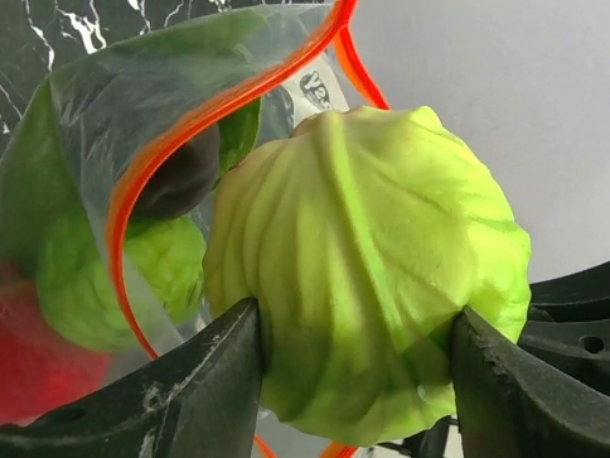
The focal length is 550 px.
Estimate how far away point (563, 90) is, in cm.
69.9
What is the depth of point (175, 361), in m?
0.093
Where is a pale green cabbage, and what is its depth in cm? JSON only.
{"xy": [367, 235], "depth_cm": 12.9}
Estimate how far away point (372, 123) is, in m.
0.143
